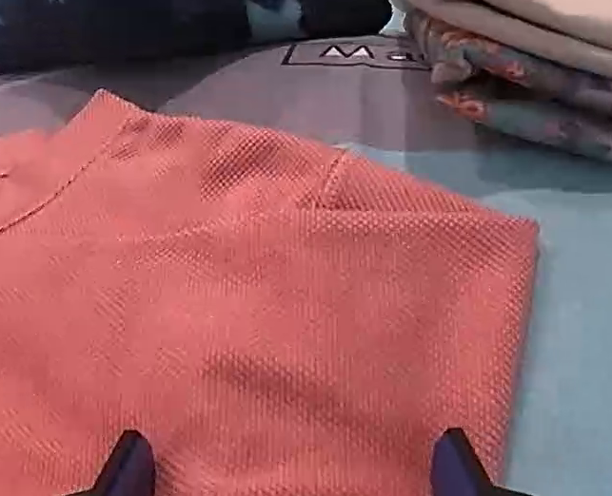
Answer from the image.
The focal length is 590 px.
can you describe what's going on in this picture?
a coral-colored piece of clothing lies folded on a grey and light blue patterned surface, with two dark gripper tips at the bottom edge. behind it there's a stack of folded fabric on the right and something dark blue along the top left.

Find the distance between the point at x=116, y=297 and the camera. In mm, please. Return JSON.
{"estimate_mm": 144}

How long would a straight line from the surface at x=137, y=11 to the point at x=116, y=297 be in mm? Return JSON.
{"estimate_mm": 133}

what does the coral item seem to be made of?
textured knit fabric

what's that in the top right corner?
it's a stack of folded cloth, with a plain beige piece above a floral one.

